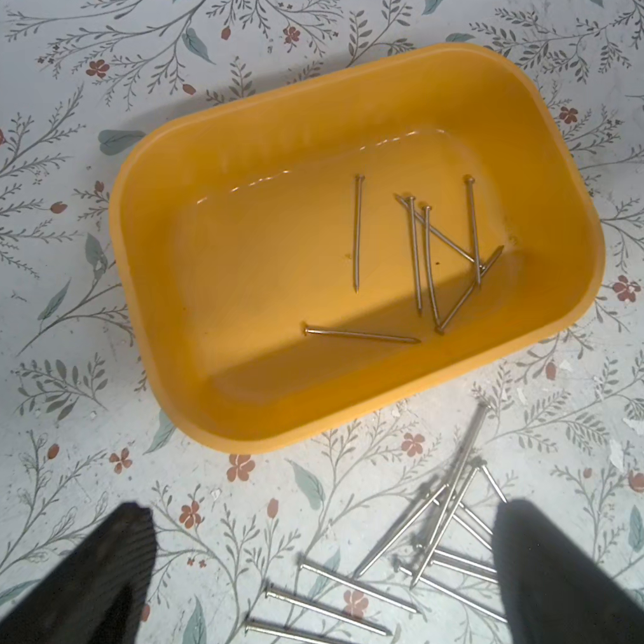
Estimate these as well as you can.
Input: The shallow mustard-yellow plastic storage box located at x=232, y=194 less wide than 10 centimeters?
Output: no
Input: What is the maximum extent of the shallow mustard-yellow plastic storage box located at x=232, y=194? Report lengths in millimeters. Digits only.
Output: 241
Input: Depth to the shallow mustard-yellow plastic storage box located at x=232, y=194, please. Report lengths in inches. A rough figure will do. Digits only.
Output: 11
